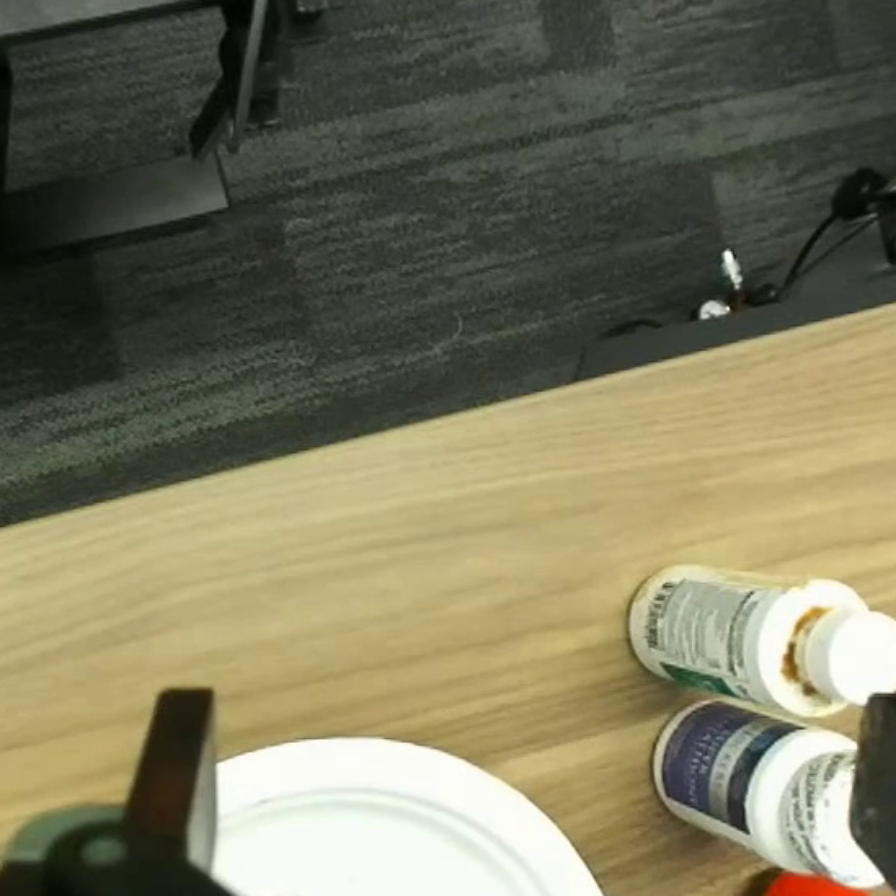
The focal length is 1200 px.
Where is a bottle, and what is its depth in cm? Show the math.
Pixel: (754, 638)
Edges: (762, 703), (775, 580)
Apparent span = √((775 - 762)² + (703 - 580)²) = 124 px
True span ≈ 3.8 cm
Distance from the camera = focal length · true span / apparent span = 1200 · 3.8 / 124 = 36.8 cm
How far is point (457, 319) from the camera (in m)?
1.536
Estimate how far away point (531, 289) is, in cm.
155.9
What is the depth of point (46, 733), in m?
0.374
